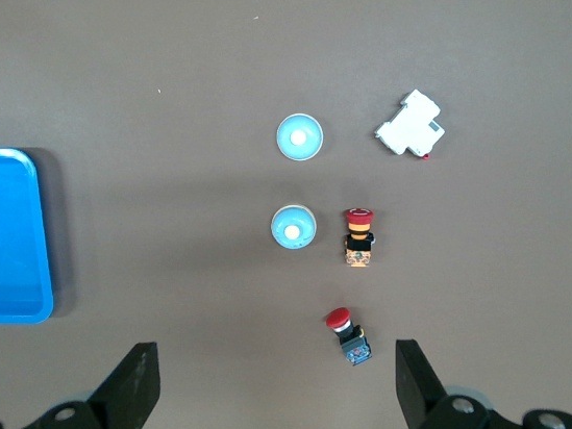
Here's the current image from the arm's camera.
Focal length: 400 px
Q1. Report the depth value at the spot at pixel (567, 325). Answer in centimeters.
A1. 56.9

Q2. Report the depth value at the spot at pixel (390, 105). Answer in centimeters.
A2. 53.5

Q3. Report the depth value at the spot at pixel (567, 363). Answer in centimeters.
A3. 58.0

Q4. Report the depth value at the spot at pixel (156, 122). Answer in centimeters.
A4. 57.3

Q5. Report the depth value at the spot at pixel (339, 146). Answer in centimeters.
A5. 55.3

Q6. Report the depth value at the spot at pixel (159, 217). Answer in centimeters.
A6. 60.1

